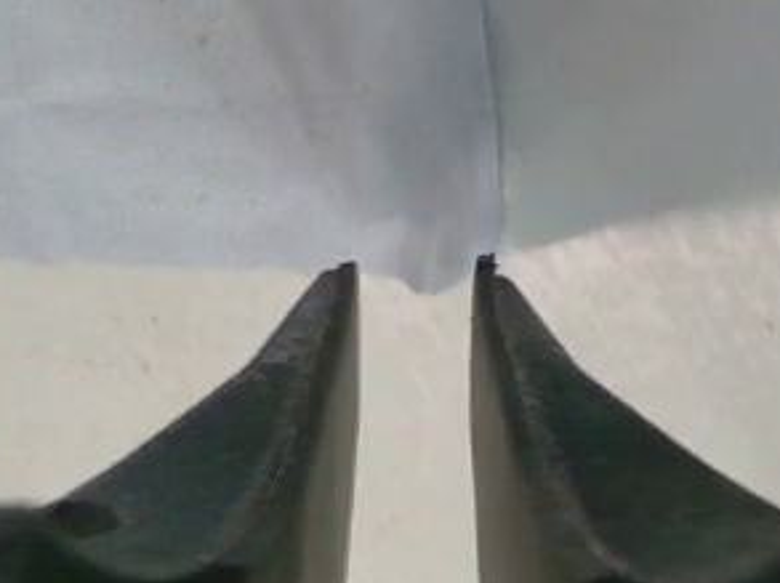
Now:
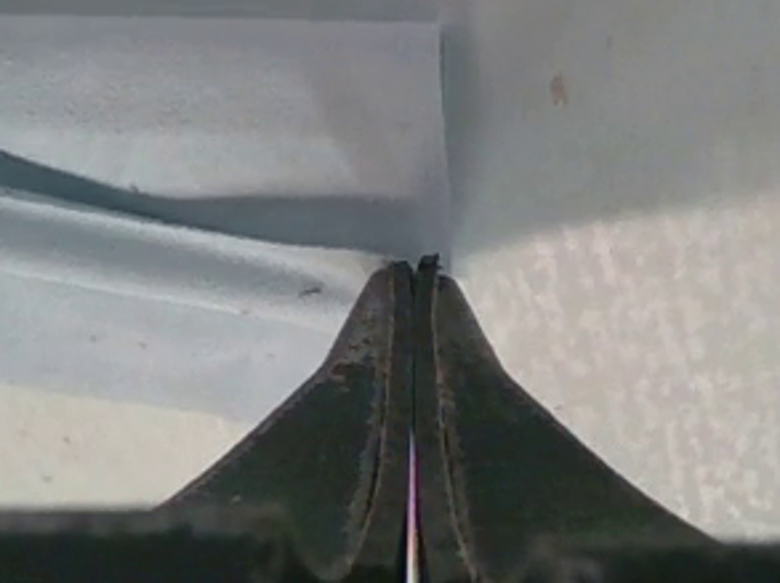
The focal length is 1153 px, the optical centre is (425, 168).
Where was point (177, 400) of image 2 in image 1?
[247, 257]
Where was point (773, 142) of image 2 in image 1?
out of view
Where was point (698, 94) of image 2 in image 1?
out of view
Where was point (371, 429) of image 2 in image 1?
on the gripper
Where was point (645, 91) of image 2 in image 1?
out of view
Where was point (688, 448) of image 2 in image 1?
out of view
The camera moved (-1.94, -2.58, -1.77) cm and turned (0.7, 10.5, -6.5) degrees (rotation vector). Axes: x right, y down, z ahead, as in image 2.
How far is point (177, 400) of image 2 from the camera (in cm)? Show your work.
Same point in image 1: (247, 257)
Lens distortion: small
Corrected for the turn = (247, 257) rotated by (-0.7, -10.5, 6.5) degrees = (12, 242)
Shift in x = 12 - 177 = -165 px
Pixels from centre = 12 - 425 = -413 px
Depth = (focal length * move right - pixels from centre * move ahead) / shift = (1153 * (-1.94) - (-413) * (-1.77)) / (-165) = (-2236.82 - 731.01) / (-165) = -2967.83 / (-165) = 18.0 cm
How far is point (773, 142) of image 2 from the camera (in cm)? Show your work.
Same point in image 1: out of view, so can't triangulate
Depth: about 14.1 cm
